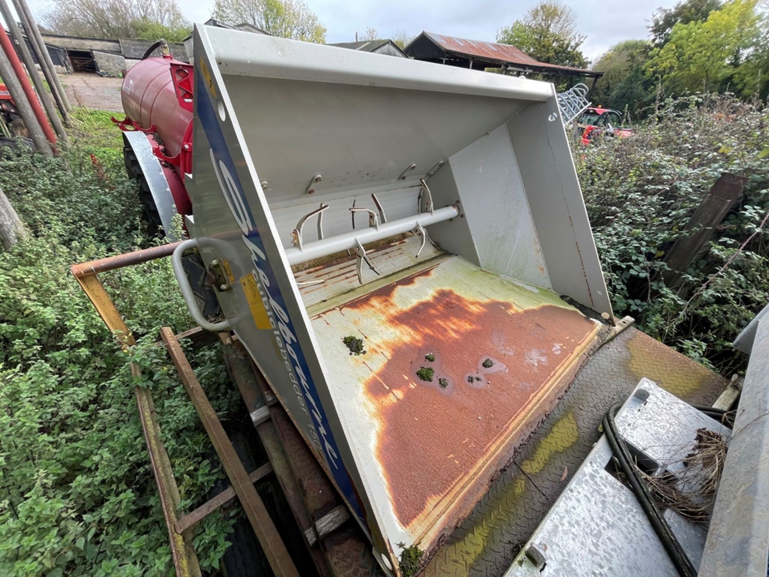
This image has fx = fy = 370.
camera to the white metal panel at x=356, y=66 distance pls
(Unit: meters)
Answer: 1.795 m
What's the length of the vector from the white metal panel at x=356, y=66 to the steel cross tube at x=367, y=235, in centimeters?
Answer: 127.7 cm
